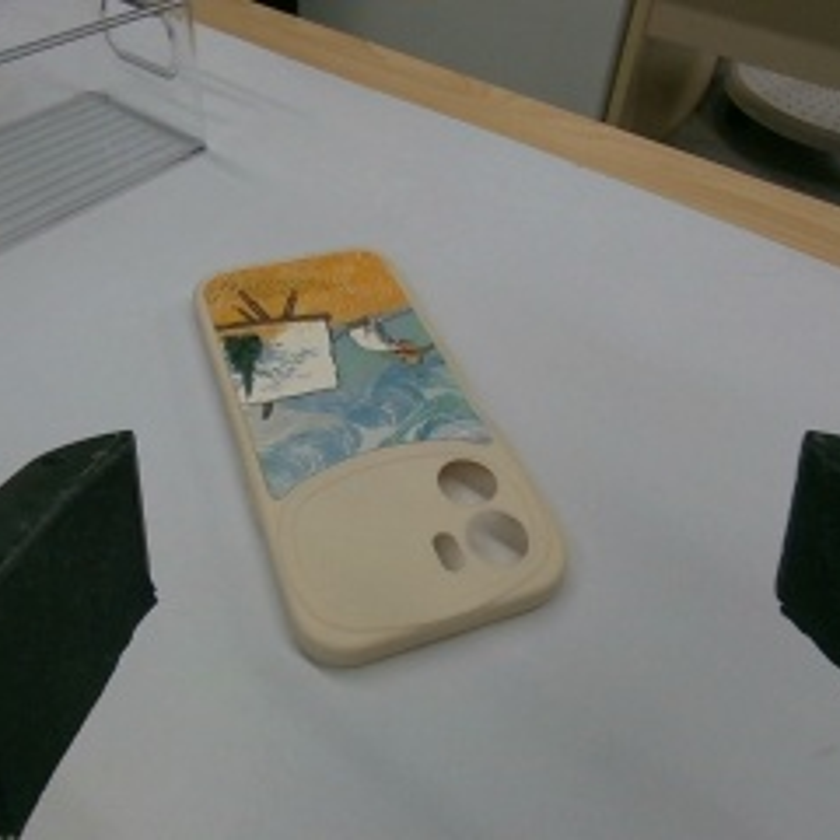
the phone case at (407, 523) broader than 1.8 inches
Answer:
Yes.
How far does the camera sit from the phone case at (407, 523) in inches? Number only.
Answer:
8.6
